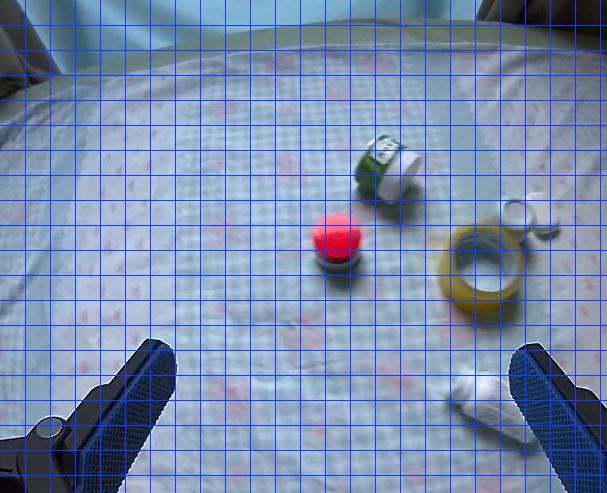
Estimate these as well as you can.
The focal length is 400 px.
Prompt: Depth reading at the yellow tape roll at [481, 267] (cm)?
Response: 43.5cm.

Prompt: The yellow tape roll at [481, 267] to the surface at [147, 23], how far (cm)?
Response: 91.9cm.

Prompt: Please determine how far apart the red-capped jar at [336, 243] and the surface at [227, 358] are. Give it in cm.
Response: 17.0cm.

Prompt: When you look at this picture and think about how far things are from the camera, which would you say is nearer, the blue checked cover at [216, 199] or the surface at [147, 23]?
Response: The blue checked cover at [216, 199].

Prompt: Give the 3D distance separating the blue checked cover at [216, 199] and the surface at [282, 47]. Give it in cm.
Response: 30.7cm.

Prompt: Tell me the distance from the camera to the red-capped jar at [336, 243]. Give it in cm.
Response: 41.9cm.

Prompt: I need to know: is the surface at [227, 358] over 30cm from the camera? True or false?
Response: True.

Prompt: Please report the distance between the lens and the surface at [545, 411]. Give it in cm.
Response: 8.1cm.

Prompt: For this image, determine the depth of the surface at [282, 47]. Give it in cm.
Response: 61.1cm.

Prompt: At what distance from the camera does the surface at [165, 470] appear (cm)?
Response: 35.0cm.

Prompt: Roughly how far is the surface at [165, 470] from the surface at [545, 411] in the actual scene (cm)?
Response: 39.0cm.

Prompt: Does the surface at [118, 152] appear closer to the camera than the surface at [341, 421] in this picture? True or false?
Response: False.

